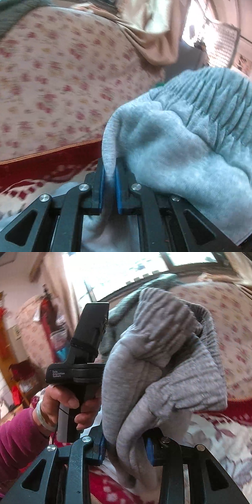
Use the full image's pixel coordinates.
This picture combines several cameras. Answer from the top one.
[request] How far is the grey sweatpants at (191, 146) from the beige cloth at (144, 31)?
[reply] Close to 0.592m.
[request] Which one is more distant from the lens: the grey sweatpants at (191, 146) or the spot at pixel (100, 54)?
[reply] Probably the spot at pixel (100, 54).
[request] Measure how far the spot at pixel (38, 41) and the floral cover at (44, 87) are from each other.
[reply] 0.161m
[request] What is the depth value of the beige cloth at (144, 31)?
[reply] Roughly 0.469m from the viewpoint.
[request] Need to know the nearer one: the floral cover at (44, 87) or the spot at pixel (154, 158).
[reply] The spot at pixel (154, 158) is the nearer one.
